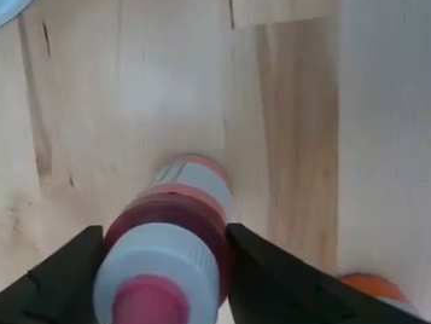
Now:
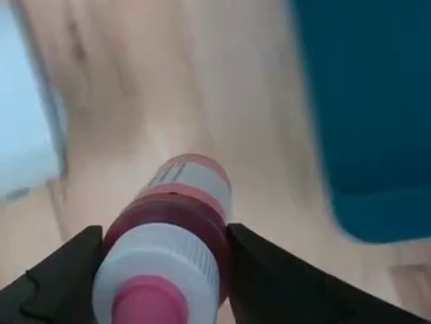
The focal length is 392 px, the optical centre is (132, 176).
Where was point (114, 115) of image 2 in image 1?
out of view
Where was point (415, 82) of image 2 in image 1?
out of view
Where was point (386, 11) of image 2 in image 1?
out of view
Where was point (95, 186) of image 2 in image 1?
[103, 35]
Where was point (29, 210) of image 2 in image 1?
out of view
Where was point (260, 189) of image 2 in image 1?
[414, 64]
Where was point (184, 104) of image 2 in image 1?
out of view
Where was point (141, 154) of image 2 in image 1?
out of view
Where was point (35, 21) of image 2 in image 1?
out of view
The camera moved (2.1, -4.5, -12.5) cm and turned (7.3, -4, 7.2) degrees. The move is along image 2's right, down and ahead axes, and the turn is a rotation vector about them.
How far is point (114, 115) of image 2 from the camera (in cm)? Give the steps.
Match in image 1: out of view, so can't triangulate
Estimated depth ≈ 28.7 cm
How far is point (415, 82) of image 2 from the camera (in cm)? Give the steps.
Match in image 1: out of view, so can't triangulate
Estimated depth ≈ 23.0 cm
